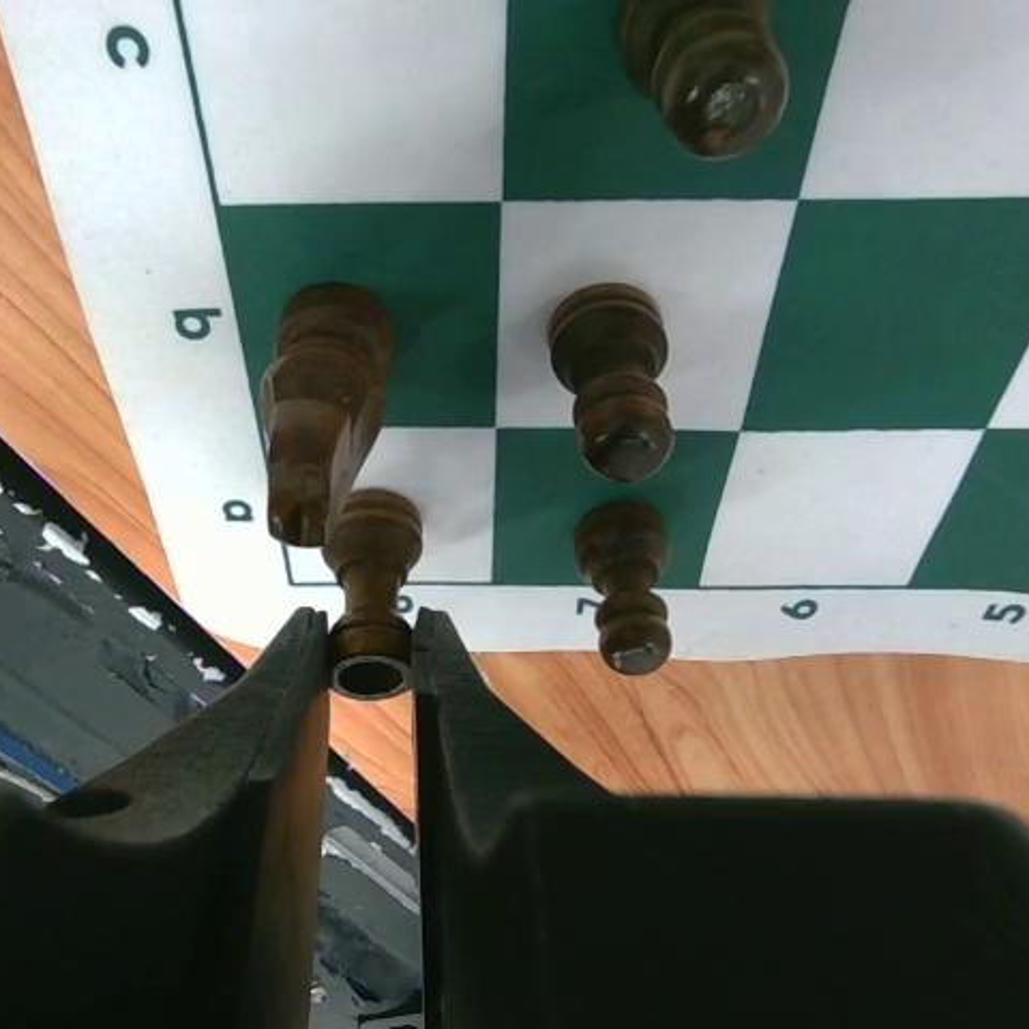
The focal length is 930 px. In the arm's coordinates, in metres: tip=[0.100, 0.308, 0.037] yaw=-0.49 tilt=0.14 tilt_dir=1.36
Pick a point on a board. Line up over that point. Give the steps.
Board: at (991, 279)
Where the gripper would land: (382, 545)
Offset right in the picture ≈ 0.081 m
Offset up in the picture ≈ 0.056 m
Picture right, in the arm's axes = (cos(yaw), sin(yaw)) = (cos(-0.49), sin(-0.49)) = (0.882, -0.471)
Picture up, in the arm's axes = (-sin(yaw), cos(yaw)) = (0.471, 0.882)
Move = offset right × picture right + offset up × picture up = 0.081 × (0.882, -0.471) + 0.056 × (0.471, 0.882) = (0.098, 0.011) m
Goal = tip + move = (0.100, 0.308) + (0.098, 0.011) = (0.198, 0.319) m
Length of the move = √(0.098² + 0.011²) = 0.099 m
Lined up before moving (within 0.02 m)? 0.099 ≥ 0.02, so no
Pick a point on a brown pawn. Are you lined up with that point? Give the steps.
Brown pawn: at (605, 333)
Where the gripper would land: (382, 545)
Offset right in the picture ≈ 0.031 m
Offset up in the picture ≈ 0.050 m
Picture right, in the arm's axes = (cos(yaw), sin(yaw)) = (cos(-0.49), sin(-0.49)) = (0.882, -0.471)
Picture up, in the arm's axes = (-sin(yaw), cos(yaw)) = (0.471, 0.882)
Move = offset right × picture right + offset up × picture up = 0.031 × (0.882, -0.471) + 0.050 × (0.471, 0.882) = (0.051, 0.029) m
Goal = tip + move = (0.100, 0.308) + (0.051, 0.029) = (0.151, 0.337) m
Length of the move = √(0.051² + 0.029²) = 0.059 m
Lined up (within 0.02 m)? 0.059 ≥ 0.02, so no
